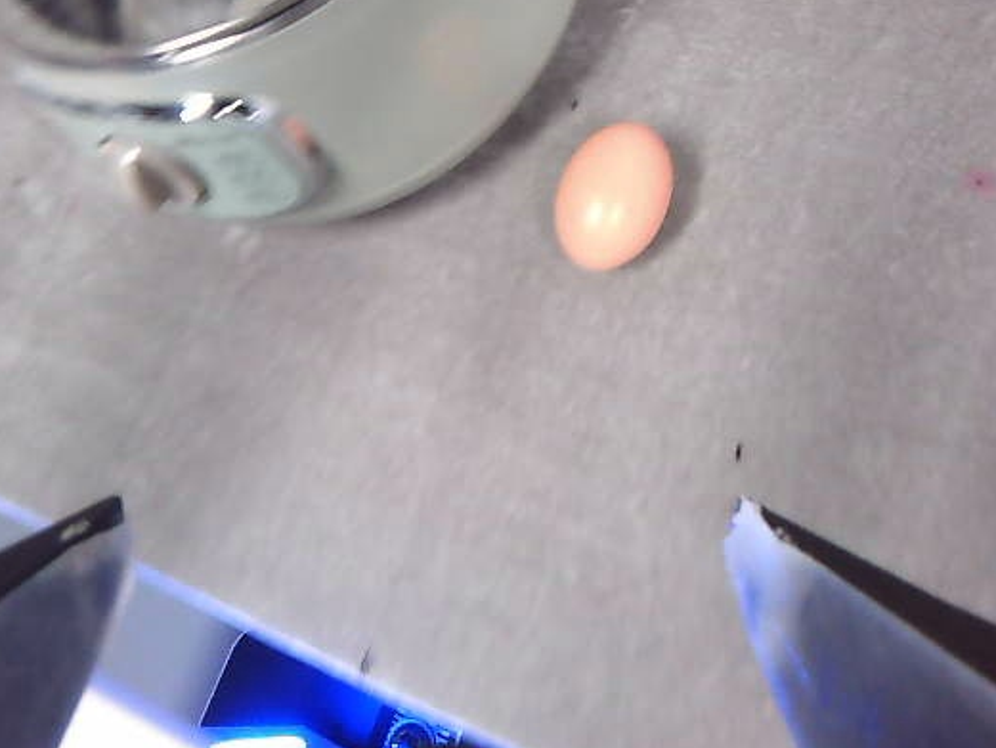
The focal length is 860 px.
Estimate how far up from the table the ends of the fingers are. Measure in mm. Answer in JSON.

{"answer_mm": 204}

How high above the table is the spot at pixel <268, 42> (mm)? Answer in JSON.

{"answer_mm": 130}

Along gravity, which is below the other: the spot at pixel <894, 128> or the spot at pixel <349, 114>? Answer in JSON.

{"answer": "spot at pixel <894, 128>"}

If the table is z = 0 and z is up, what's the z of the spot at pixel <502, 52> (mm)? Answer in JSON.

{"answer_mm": 61}

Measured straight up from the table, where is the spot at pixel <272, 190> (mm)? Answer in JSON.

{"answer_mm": 70}

